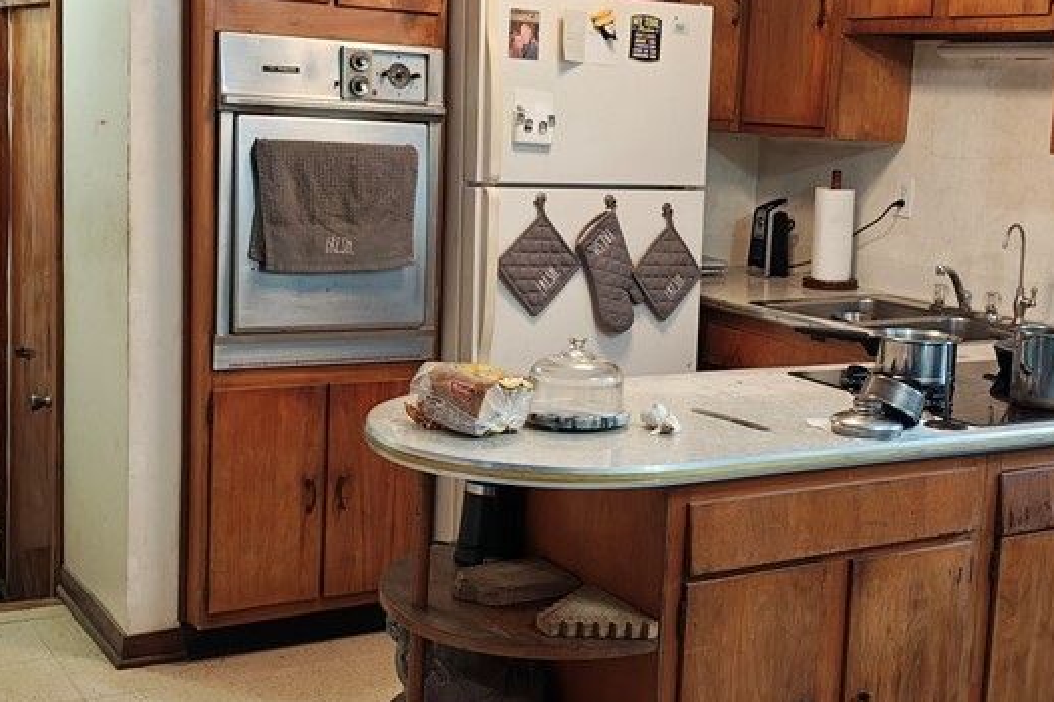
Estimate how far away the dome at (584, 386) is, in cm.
251.9
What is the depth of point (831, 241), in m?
4.673
